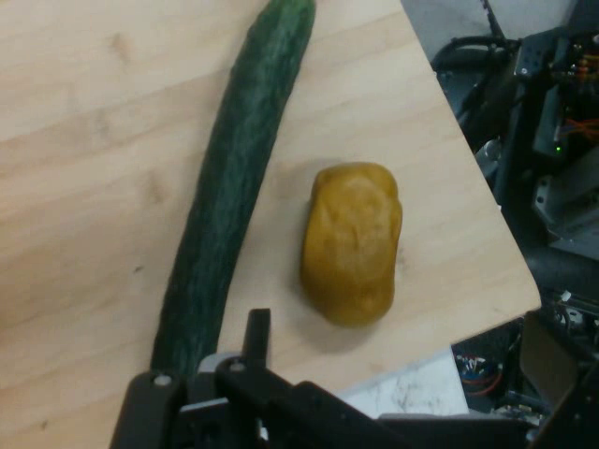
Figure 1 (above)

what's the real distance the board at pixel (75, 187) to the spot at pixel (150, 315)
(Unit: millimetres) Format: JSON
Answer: {"estimate_mm": 92}
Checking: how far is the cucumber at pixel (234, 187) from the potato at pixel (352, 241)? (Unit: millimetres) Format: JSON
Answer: {"estimate_mm": 74}
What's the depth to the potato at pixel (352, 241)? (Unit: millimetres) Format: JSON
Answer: {"estimate_mm": 297}
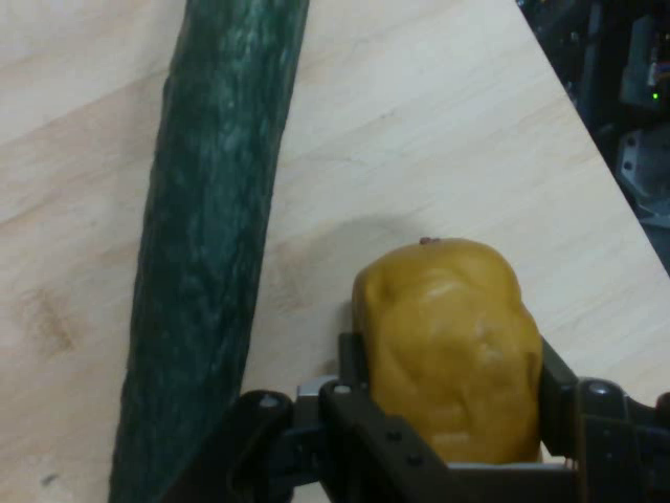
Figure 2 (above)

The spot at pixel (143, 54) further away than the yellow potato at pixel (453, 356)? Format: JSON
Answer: {"estimate": true}
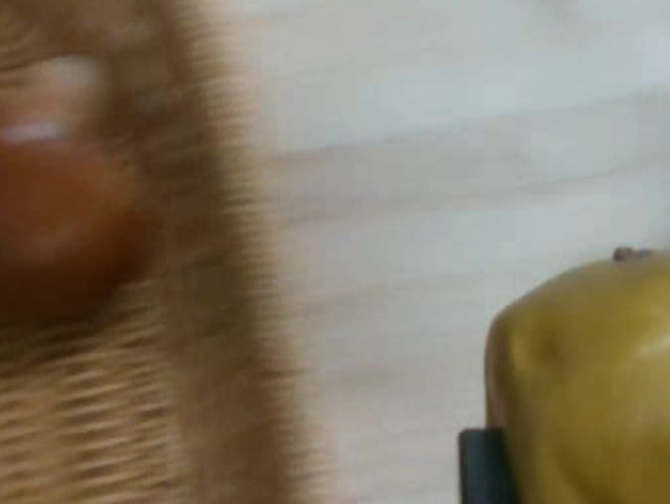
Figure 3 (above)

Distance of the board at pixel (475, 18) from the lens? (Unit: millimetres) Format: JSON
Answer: {"estimate_mm": 388}
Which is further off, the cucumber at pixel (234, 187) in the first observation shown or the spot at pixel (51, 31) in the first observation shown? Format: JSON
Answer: {"estimate": "spot at pixel (51, 31) in the first observation shown"}
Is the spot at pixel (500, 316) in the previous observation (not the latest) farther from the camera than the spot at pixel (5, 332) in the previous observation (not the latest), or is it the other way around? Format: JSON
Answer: {"estimate": "spot at pixel (5, 332) in the previous observation (not the latest)"}
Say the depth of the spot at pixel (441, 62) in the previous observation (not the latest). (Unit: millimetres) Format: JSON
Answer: {"estimate_mm": 230}
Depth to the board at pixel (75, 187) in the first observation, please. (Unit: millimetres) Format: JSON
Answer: {"estimate_mm": 348}
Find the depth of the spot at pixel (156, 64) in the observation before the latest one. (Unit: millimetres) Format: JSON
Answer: {"estimate_mm": 220}
